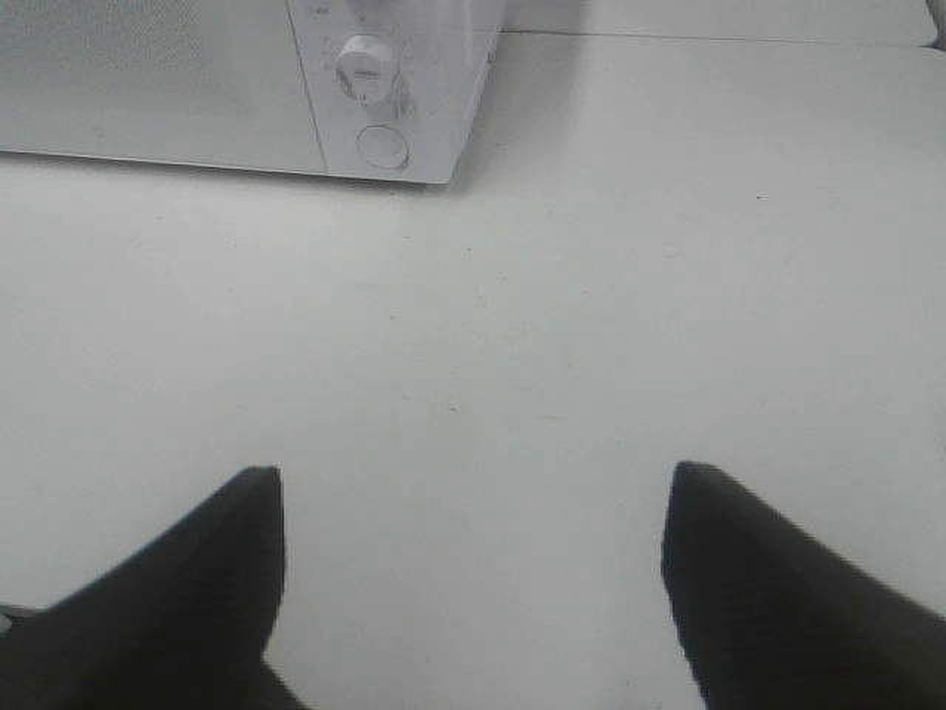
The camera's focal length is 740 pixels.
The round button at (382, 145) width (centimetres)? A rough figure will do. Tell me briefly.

4 cm wide.

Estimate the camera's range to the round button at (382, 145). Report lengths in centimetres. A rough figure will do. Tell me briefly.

51 cm from the camera.

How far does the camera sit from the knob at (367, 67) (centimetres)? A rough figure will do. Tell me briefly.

Roughly 45 cm from the viewpoint.

